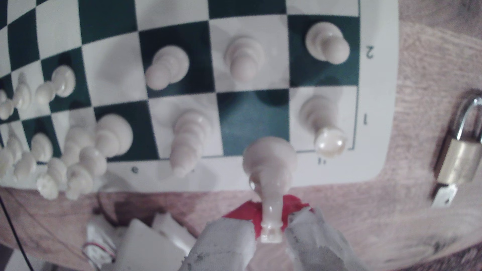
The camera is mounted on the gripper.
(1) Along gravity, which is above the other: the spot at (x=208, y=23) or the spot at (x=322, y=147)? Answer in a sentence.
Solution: The spot at (x=322, y=147) is higher.
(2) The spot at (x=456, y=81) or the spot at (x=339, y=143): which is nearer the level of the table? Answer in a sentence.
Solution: The spot at (x=456, y=81) is lower.
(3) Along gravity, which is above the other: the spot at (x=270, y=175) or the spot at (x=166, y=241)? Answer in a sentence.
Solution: The spot at (x=270, y=175) is higher.
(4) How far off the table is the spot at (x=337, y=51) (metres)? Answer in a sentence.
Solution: Its height is 0.030 meters.
